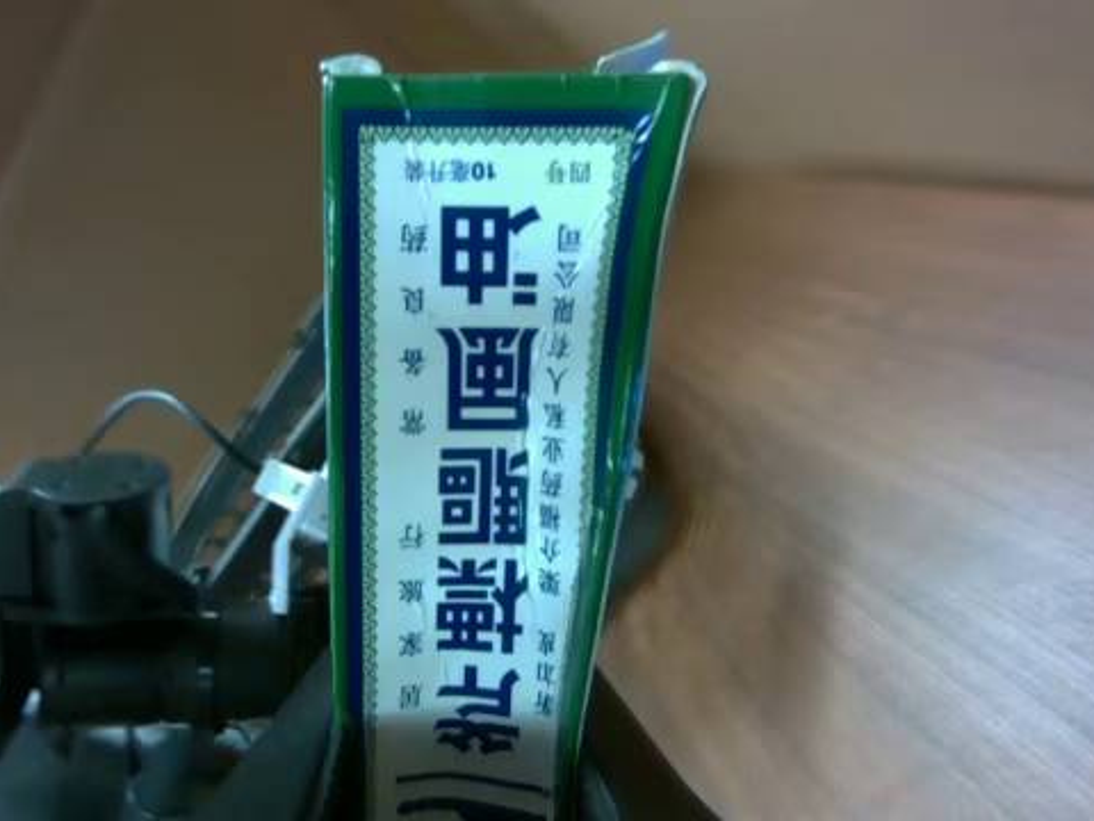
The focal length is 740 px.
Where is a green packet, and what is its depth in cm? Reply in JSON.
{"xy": [502, 172], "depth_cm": 6.3}
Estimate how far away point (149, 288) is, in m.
0.842
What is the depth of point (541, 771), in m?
0.076
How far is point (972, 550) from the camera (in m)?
0.356
